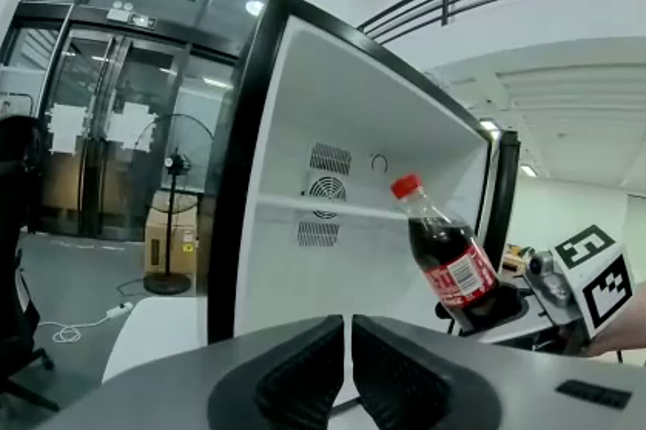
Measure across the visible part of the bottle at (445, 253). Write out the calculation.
True span ≈ 5.8 cm
Opposite edges: (421, 270), (474, 235)
Span in pixels = √((474 − 421)² + (270 − 235)²) = 64 px
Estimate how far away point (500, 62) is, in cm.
161.1
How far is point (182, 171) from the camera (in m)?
1.632
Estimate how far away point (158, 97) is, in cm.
220.4
